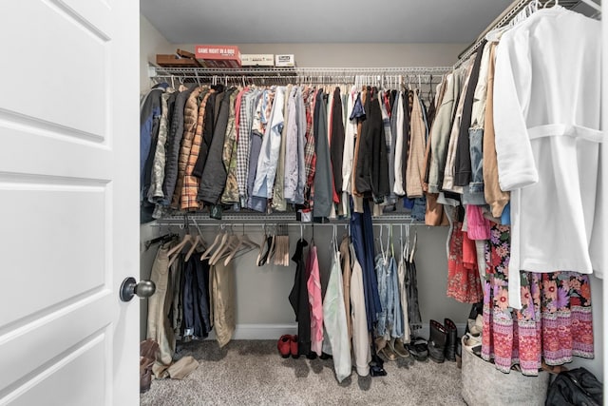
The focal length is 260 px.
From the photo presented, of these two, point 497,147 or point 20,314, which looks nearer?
point 20,314

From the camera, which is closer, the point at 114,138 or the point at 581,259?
the point at 114,138

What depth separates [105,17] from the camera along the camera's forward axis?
66cm

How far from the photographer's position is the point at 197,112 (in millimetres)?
1687

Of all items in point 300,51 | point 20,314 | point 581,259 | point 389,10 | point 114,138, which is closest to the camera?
point 20,314

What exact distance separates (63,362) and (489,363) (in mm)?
1737

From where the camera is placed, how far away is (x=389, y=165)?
1.59 m

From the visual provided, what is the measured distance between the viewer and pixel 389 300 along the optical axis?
5.87ft

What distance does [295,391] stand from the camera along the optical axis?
5.15 feet

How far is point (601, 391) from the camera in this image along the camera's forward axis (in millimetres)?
1131

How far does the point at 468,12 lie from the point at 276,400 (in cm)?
279

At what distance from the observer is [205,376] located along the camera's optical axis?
5.59ft

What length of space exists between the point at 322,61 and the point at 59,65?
1950mm

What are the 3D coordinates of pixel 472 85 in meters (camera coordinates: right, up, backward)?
(0.80, 0.56, -1.22)

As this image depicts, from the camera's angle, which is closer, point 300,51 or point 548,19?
point 548,19

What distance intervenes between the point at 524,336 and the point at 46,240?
1.70 metres

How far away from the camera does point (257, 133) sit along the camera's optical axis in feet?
5.24

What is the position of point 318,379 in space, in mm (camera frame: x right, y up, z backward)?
(95, -1137, -1665)

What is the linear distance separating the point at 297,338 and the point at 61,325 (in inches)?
63.2

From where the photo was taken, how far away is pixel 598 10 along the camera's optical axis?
3.70 ft

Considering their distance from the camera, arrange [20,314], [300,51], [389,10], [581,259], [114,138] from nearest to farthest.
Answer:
1. [20,314]
2. [114,138]
3. [581,259]
4. [389,10]
5. [300,51]

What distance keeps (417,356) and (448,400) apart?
0.37 metres

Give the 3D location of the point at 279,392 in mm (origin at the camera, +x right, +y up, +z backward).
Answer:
(-146, -1139, -1559)
